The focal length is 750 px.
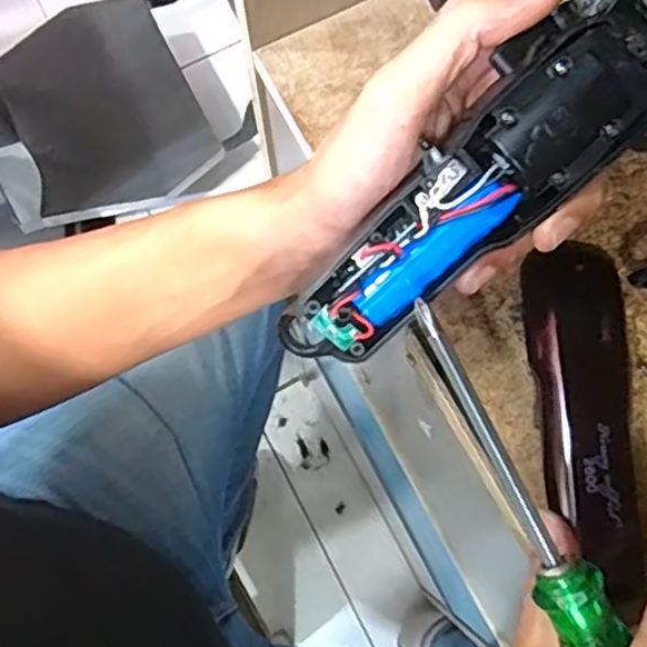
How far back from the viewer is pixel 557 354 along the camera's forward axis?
1.024 feet

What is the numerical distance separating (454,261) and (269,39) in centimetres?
15.8

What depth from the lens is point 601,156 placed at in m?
0.257

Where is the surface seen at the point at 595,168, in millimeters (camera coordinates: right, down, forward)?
(94, -54, 258)

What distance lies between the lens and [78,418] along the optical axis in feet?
1.964

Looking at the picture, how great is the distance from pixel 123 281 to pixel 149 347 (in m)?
0.036

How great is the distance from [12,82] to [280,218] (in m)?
1.037

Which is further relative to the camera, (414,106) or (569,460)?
(569,460)

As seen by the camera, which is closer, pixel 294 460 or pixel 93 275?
pixel 93 275

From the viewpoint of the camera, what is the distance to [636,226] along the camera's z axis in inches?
13.42

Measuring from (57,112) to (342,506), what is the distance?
0.736m

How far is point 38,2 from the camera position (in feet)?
4.480

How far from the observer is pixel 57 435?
59.2cm

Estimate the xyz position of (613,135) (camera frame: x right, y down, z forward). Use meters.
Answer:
(0.099, -0.065, 0.255)

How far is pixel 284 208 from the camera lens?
29.2 cm

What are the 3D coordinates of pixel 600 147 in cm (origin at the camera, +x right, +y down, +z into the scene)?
(9.6, -6.1, 25.6)

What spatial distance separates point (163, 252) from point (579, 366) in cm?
18.1

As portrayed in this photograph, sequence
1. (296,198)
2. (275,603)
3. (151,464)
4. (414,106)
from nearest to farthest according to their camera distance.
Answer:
1. (414,106)
2. (296,198)
3. (151,464)
4. (275,603)

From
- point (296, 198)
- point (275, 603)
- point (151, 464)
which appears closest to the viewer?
point (296, 198)

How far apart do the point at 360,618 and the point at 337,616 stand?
36mm

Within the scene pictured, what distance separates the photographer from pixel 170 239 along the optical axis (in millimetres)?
318

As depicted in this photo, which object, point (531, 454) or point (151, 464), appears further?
point (151, 464)

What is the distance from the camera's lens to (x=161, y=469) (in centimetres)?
59.7
